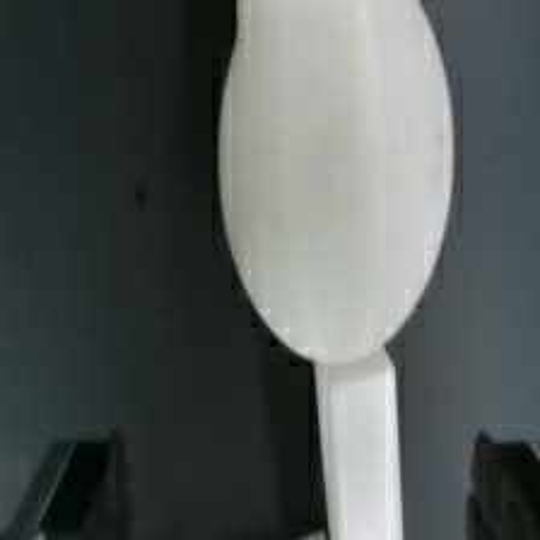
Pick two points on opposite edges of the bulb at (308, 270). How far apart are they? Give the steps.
Actual size ≈ 4.8 cm
Edges: (239, 270), (432, 270)
Size in the image = 432 − 239 = 193 px
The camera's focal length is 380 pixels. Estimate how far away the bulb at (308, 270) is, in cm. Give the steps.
Depth = focal length × actual size / size in the image = 380 × 4.8 / 193 = 9.5 cm
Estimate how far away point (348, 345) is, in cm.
9.8
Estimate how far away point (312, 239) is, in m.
0.091
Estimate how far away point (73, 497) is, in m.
0.068
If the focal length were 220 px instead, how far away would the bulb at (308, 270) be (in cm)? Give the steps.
Depth = focal length × actual size / size in the image = 220 × 4.8 / 193 = 5.5 cm
